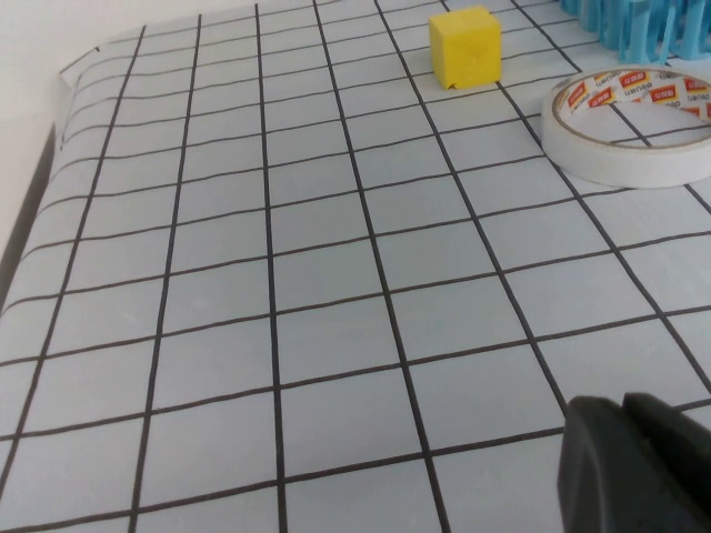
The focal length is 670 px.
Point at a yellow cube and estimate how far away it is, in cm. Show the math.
Position in the image: (466, 46)
Opposite edges: (431, 51), (501, 45)
Span in the image = √((501 - 431)² + (51 - 45)²) = 70 px
Physical span ≈ 4.5 cm
Distance = focal length · physical span / span in the image = 670 · 4.5 / 70 = 43.1 cm
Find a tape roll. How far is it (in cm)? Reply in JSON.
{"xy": [600, 161], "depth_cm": 32.9}
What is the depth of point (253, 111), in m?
0.451
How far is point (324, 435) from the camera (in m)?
0.240
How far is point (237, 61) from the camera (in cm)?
52.4
